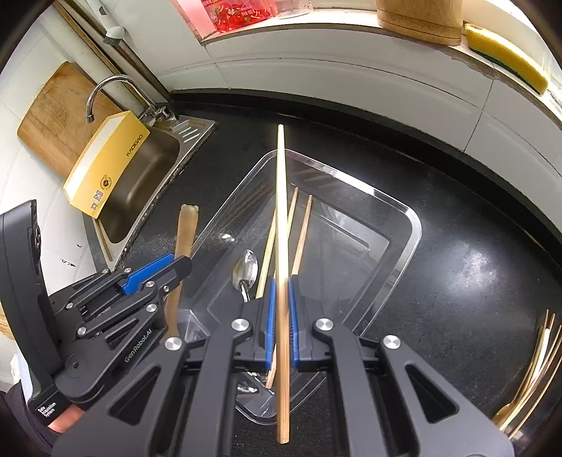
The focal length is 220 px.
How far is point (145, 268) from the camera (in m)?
0.15
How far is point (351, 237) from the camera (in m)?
0.24
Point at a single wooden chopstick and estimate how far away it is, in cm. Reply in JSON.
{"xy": [281, 246], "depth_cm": 13.6}
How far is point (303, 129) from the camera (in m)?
0.33
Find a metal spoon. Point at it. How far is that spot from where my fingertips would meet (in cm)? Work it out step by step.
Where the fingertips would meet: at (284, 290), depth ≈ 12.9 cm
Metal spoon: at (245, 272), depth ≈ 24.7 cm
Ahead = object depth − fingertip depth = 24.7 − 12.9 = 11.8 cm
Right of the fingertips ≈ -4.4 cm
Down from the fingertips ≈ 1.3 cm
Total distance = √(ahead² + right² + down²) = √(11.8² + (-4.4)² + 1.3²) = 12.7 cm
